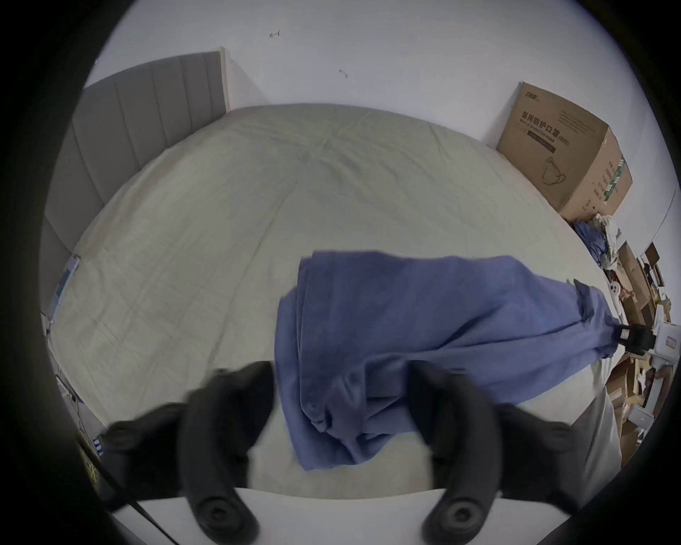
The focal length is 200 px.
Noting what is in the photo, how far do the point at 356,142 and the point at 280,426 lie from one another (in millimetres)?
505

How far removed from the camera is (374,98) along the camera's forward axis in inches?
28.49

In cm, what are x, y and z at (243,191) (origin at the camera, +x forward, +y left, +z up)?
(25.8, 14.3, 12.0)

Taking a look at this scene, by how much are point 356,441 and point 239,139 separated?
599 millimetres

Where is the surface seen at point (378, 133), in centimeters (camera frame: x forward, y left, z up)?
(47.0, -10.5, 39.2)

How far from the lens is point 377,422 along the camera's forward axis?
0.113 metres

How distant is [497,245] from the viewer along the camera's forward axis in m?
0.251

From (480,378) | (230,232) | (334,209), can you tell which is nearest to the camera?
(480,378)

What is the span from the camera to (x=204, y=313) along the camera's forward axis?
0.502 feet

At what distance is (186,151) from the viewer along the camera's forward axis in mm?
371

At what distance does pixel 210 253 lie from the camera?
0.629 ft

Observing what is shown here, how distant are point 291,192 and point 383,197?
0.432ft

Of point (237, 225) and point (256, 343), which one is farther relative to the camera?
point (237, 225)

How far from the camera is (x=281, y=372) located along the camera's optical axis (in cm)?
13.6

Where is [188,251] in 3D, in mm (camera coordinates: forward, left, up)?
(190, 177, 25)

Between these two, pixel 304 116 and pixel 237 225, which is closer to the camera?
pixel 237 225

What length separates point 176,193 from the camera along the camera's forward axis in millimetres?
256

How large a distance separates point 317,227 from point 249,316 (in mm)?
122

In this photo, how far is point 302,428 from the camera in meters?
0.108

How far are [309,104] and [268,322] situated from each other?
99.1 cm

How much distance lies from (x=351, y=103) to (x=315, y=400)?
1.113 meters

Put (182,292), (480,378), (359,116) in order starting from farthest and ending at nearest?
1. (359,116)
2. (182,292)
3. (480,378)

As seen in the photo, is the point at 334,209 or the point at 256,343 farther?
the point at 334,209
